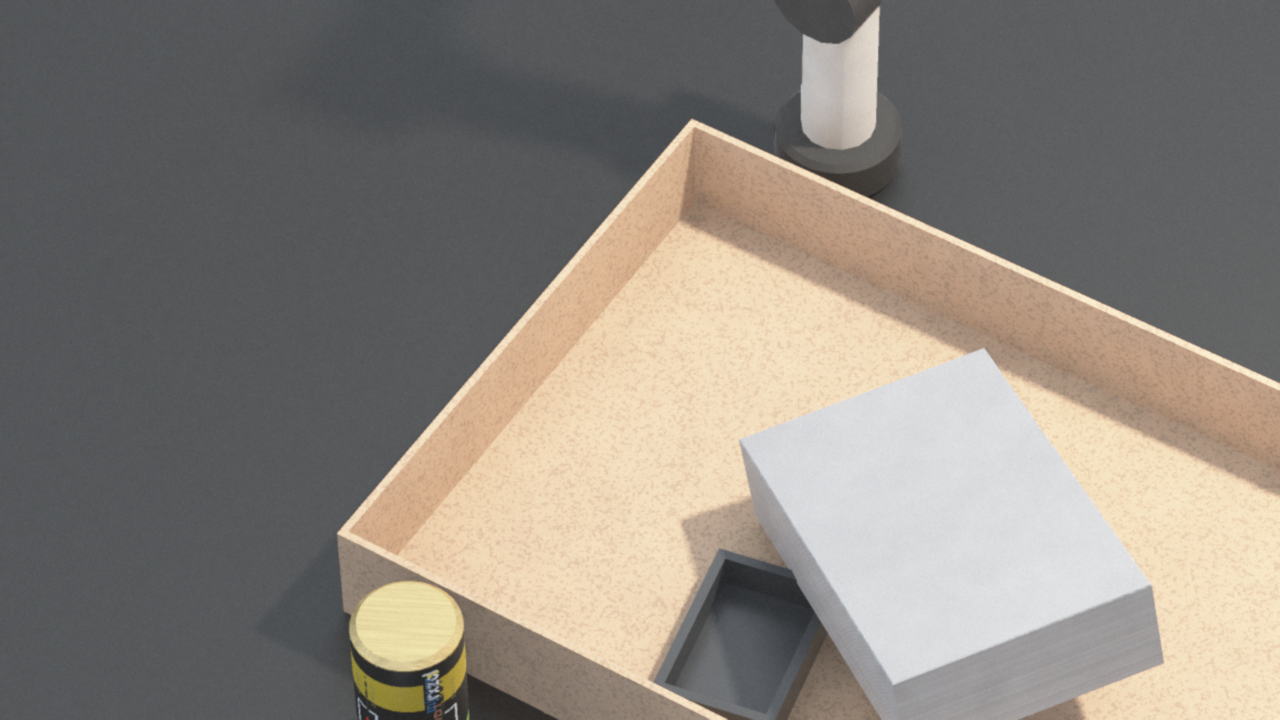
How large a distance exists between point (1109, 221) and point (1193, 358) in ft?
0.634

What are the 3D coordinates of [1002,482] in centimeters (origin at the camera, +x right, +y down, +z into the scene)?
(21.5, 7.3, 313.7)

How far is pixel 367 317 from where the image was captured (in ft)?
11.062

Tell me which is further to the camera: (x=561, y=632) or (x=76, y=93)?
(x=76, y=93)

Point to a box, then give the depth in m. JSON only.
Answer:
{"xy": [951, 549], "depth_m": 3.098}

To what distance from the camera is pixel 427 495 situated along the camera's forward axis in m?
3.243

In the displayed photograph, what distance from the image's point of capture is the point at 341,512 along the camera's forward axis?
3267 mm

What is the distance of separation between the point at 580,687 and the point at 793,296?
1.210ft

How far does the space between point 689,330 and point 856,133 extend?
0.174 m

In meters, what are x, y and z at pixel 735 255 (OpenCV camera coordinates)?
(0.061, -0.067, 3.399)

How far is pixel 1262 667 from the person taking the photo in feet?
10.422

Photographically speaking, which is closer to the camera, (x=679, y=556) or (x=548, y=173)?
(x=679, y=556)

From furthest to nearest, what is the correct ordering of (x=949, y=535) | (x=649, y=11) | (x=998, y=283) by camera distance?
1. (x=649, y=11)
2. (x=998, y=283)
3. (x=949, y=535)

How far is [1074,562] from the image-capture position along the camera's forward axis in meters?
3.070

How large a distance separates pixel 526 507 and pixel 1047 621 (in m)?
0.385

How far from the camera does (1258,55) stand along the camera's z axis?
351.4 centimetres

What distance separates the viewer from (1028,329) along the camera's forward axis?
3323 millimetres

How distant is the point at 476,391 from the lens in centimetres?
324.3
